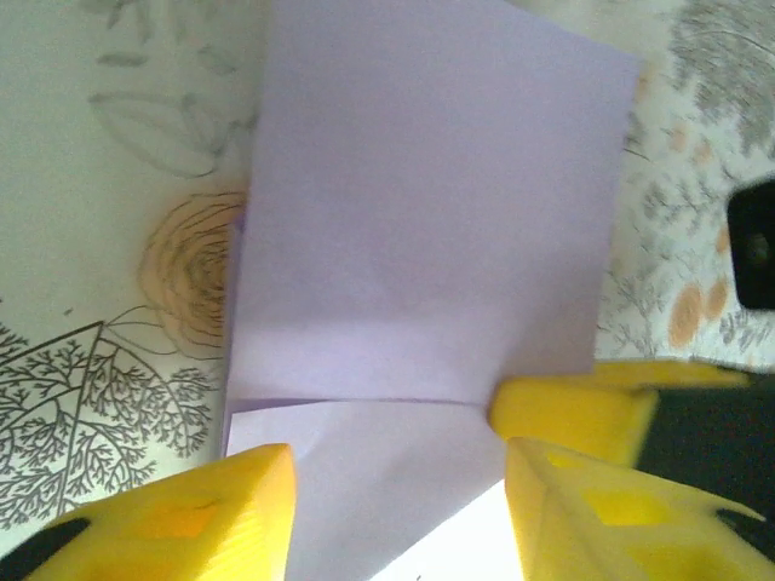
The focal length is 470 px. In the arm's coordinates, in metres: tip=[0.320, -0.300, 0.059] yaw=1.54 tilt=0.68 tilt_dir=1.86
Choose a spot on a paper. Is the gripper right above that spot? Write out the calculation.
Paper: at (437, 151)
Where the gripper would land: (335, 413)
Offset right in the picture ~ 0.037 m
Offset up in the picture ~ 0.061 m
Picture right, in the arm's axes = (cos(yaw), sin(yaw)) = (cos(1.54), sin(1.54)) = (0.031, 1.000)
Picture up, in the arm's axes = (-sin(yaw), cos(yaw)) = (-1.000, 0.031)
Move = offset right * picture right + offset up * picture up = 0.037 * (0.031, 1.000) + 0.061 * (-1.000, 0.031) = (-0.060, 0.039) m
Target = tip + move = (0.320, -0.300) + (-0.060, 0.039) = (0.260, -0.261) m
Length of the move = sqrt((-0.060)**2 + 0.039**2) = 0.072 m
Lined up (within 0.02 m)? 0.072 >= 0.02, so no
